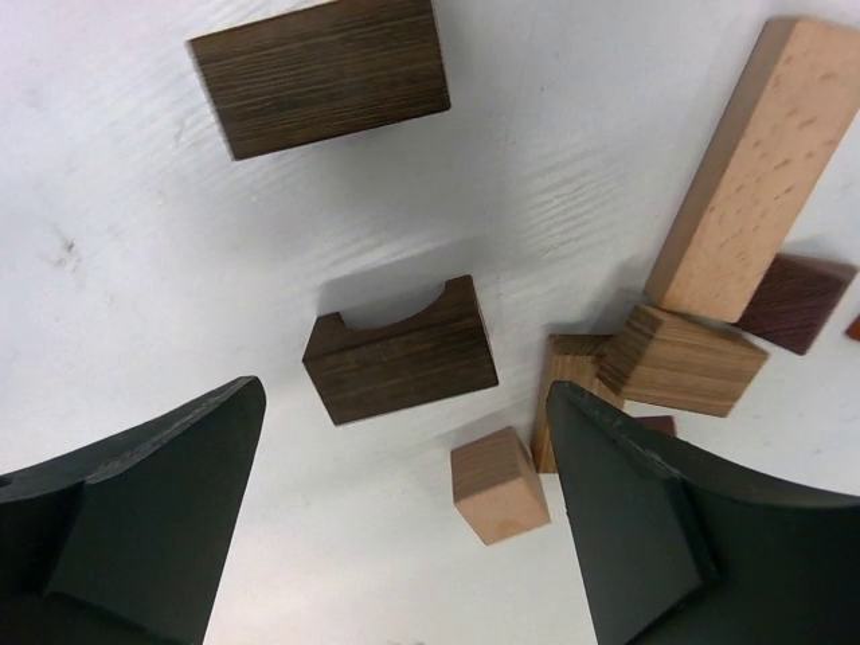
### If motion from the oak block at pixel [669, 362]'s position to the tan cube at pixel [500, 497]'s position continued one more equal step, would it end up to the left or right of the tan cube at pixel [500, 497]?
left

### If the image is rotated 180 degrees, which side of the tan cube at pixel [500, 497] does the dark purple-brown block at pixel [798, 294] end up on: right or left?
left

### Trimming the picture strip by strip from its top, does the dark purple-brown block at pixel [798, 294] survive longer than the tan cube at pixel [500, 497]?
no

### If someone blew on the dark purple-brown block at pixel [798, 294] from the side facing the middle of the photo, which way would it drift in the image, right or left?
right

